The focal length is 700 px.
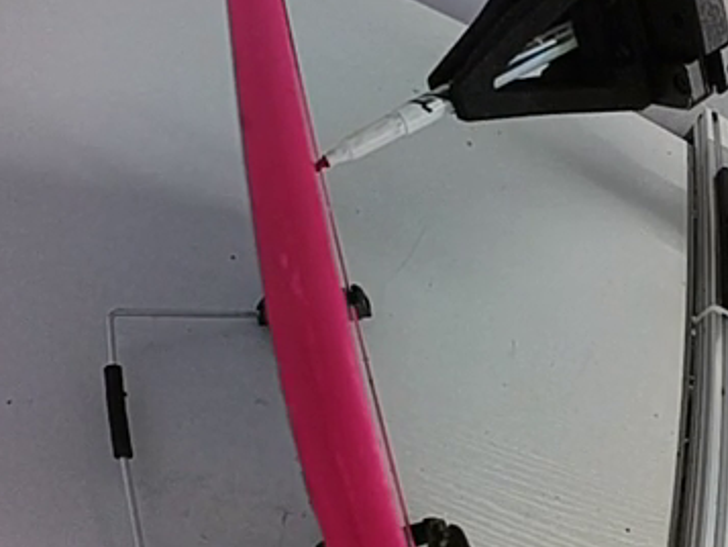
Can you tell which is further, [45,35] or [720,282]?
[720,282]

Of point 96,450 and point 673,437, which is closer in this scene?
point 96,450

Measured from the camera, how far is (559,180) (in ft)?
2.012

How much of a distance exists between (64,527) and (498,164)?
452mm

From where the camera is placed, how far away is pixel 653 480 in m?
0.454

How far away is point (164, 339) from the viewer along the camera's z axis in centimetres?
42.0

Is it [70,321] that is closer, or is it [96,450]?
[96,450]

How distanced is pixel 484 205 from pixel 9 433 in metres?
0.397

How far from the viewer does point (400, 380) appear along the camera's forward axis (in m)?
0.449

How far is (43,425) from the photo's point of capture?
36.5 cm

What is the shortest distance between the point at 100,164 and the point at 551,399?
365 mm

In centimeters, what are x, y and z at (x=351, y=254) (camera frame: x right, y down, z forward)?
(-0.9, -1.4, 49.7)

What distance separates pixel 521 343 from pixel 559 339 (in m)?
0.034

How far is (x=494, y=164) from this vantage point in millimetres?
600

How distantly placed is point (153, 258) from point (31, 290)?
0.085 m

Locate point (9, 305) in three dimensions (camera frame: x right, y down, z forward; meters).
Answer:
(-0.222, 0.024, 0.398)

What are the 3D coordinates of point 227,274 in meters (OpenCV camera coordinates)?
(-0.091, 0.001, 0.460)

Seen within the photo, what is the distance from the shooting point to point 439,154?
1.923 feet

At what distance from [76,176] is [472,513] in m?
0.351

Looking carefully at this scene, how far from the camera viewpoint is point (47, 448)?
1.177 feet

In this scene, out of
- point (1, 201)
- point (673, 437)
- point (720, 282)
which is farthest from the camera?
point (720, 282)

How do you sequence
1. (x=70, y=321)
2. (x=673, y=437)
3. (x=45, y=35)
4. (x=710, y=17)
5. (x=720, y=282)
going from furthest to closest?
1. (x=720, y=282)
2. (x=45, y=35)
3. (x=673, y=437)
4. (x=70, y=321)
5. (x=710, y=17)

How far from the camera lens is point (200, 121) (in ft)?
1.743
